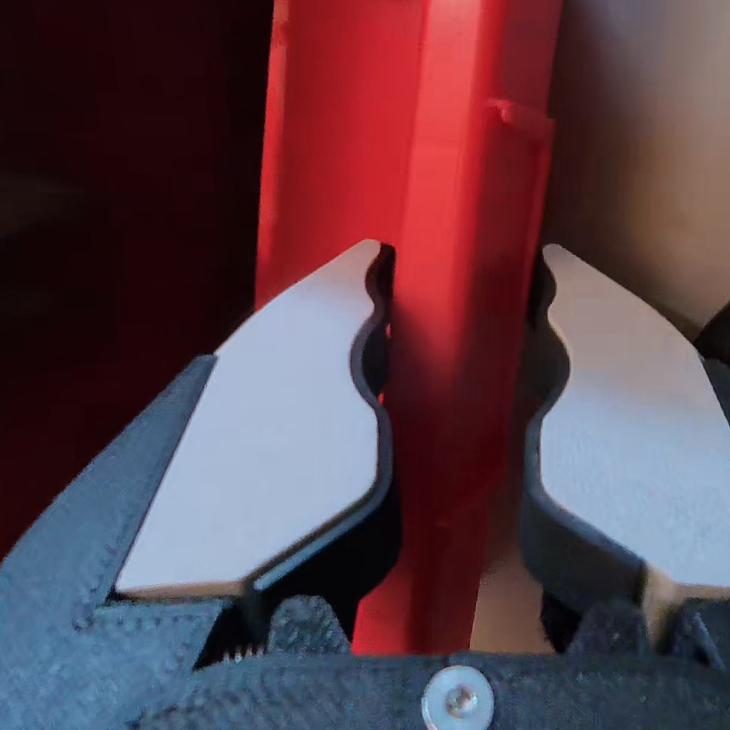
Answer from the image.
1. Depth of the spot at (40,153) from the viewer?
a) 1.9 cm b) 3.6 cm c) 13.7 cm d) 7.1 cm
c
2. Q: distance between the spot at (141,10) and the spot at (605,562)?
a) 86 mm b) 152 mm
b
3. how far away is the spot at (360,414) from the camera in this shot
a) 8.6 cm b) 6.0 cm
a
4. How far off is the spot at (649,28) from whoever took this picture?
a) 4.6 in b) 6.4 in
a
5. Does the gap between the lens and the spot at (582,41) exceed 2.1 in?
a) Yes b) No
a
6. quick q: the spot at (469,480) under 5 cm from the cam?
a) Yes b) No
b
